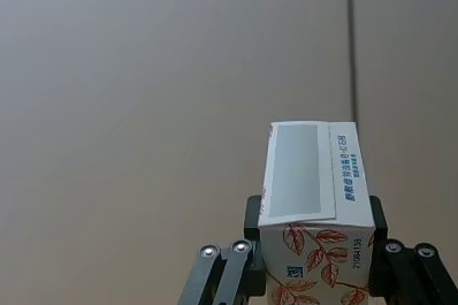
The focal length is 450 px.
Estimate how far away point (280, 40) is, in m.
0.420
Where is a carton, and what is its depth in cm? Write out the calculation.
Pixel: (315, 220)
Edges: (260, 214), (370, 211)
Apparent span = sqrt((370 - 260)^2 + (214 - 211)^2) = 110 px
True span: about 3.5 cm
Distance = focal length * true span / apparent span = 450 * 3.5 / 110 = 14.3 cm
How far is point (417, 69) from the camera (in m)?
0.421
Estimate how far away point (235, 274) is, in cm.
14.1
